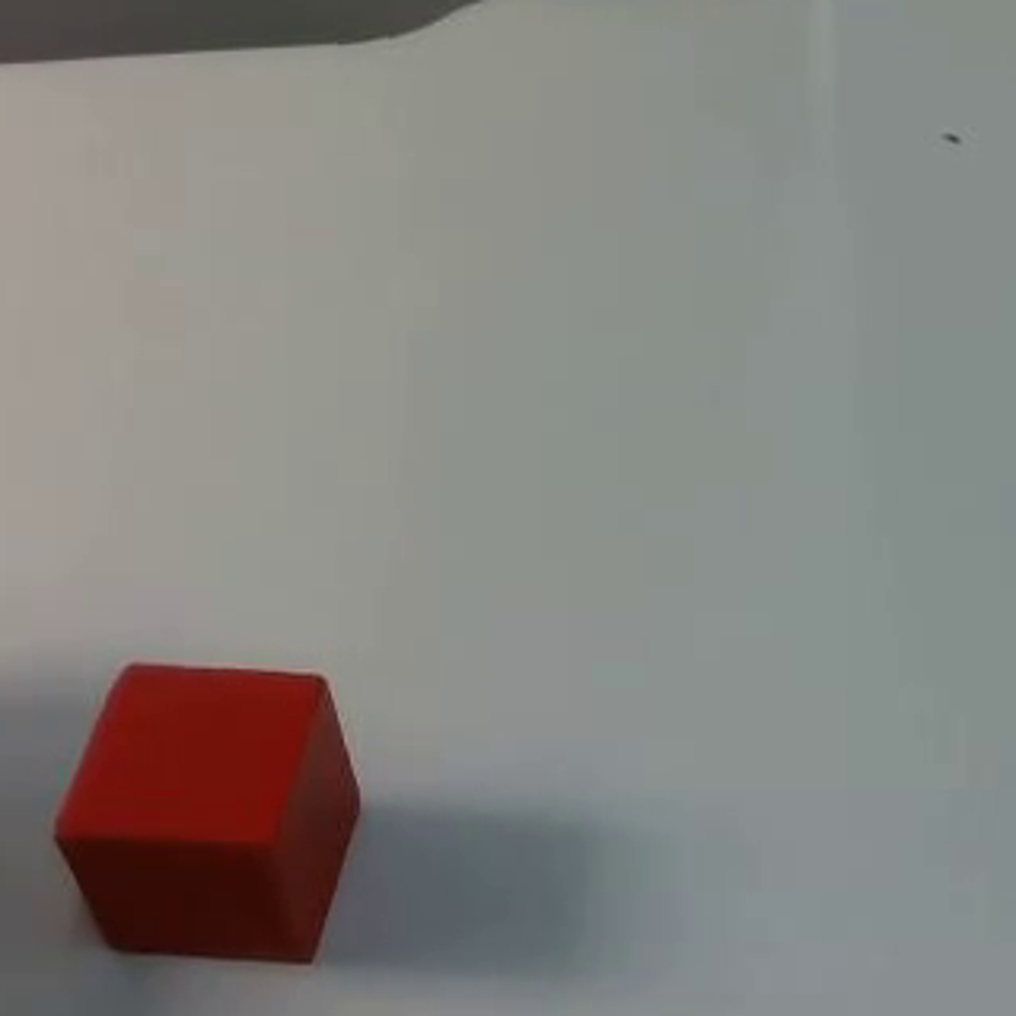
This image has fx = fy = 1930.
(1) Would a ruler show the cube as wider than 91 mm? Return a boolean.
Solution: False
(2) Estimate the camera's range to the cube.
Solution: 428 mm or so.
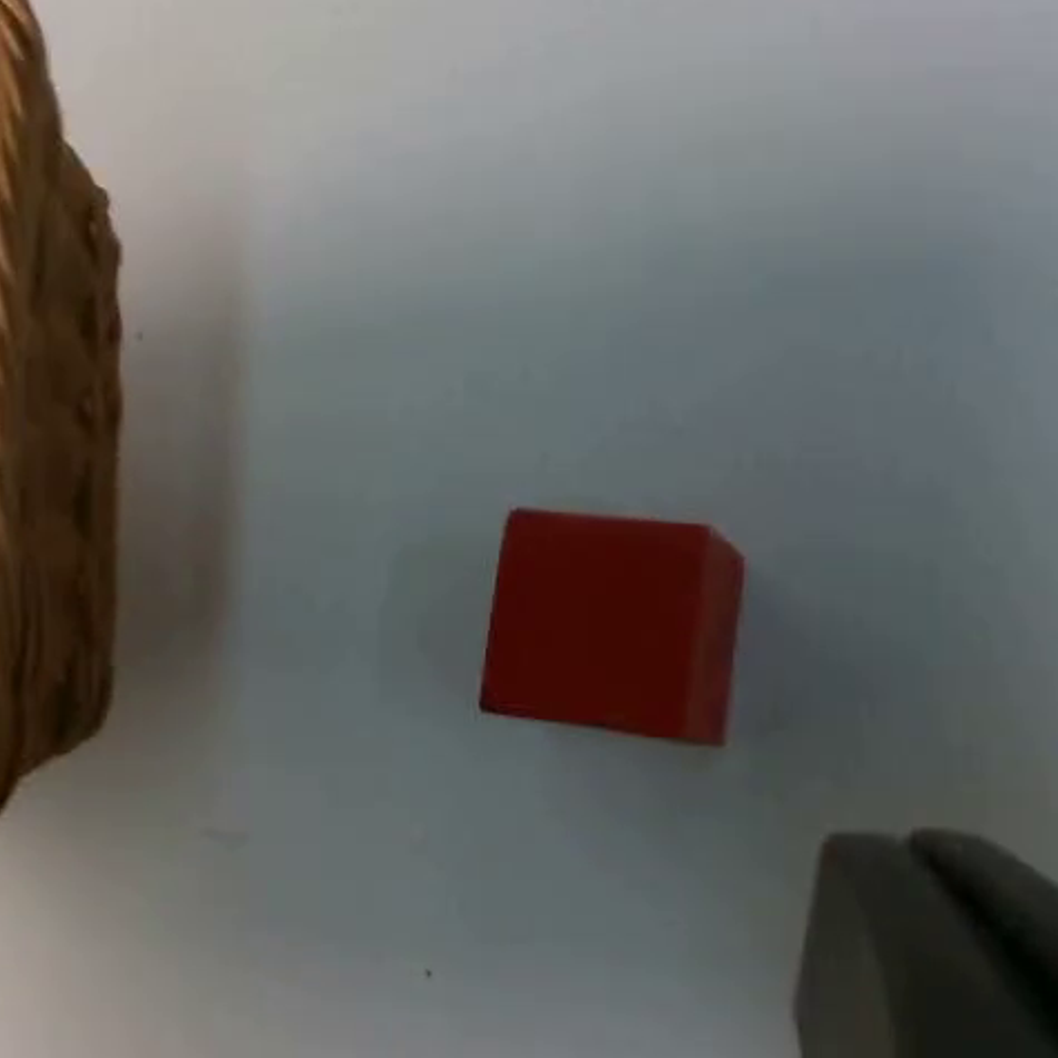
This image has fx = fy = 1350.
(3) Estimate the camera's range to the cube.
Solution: 322 mm or so.
